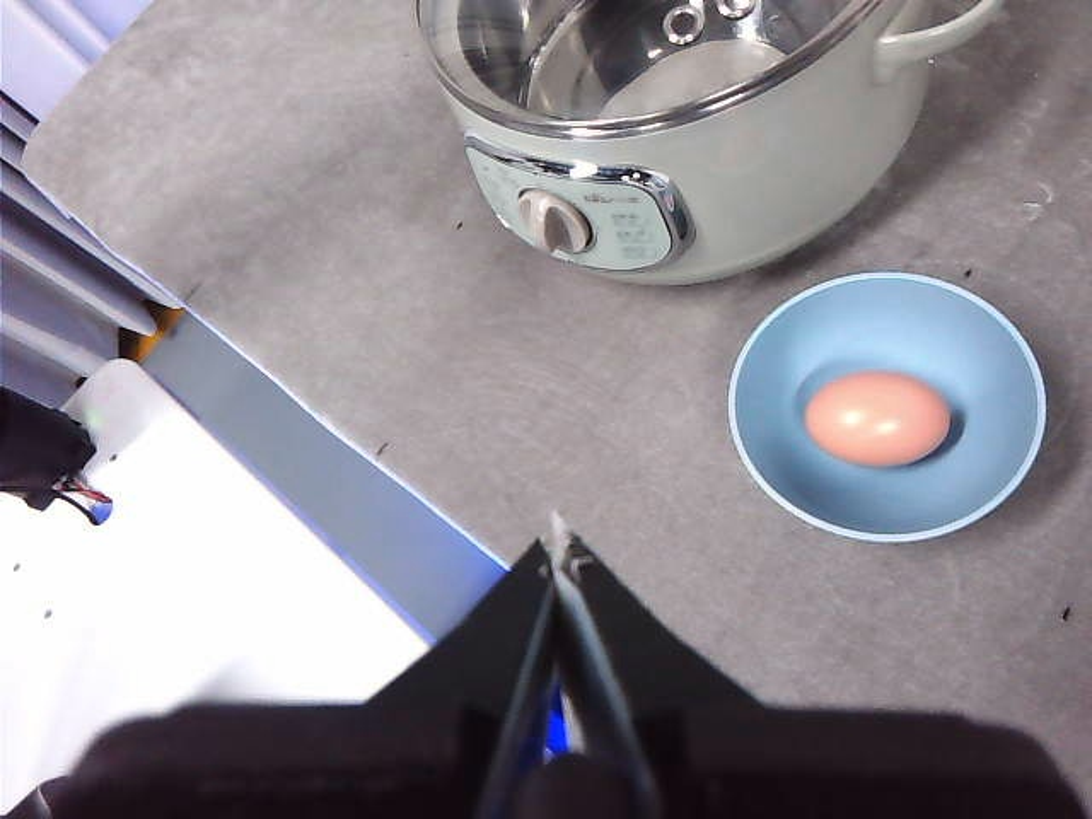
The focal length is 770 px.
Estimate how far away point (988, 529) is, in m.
0.339
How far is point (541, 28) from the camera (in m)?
0.456
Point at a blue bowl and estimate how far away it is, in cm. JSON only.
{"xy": [923, 328], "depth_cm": 34.9}
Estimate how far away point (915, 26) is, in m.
0.313
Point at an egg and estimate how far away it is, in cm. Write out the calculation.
Pixel: (874, 417)
Edges: (877, 371), (877, 466)
Size in the image = 466 - 371 = 95 px
True size ≈ 4.3 cm
Depth = focal length · true size / size in the image = 770 · 4.3 / 95 = 34.9 cm
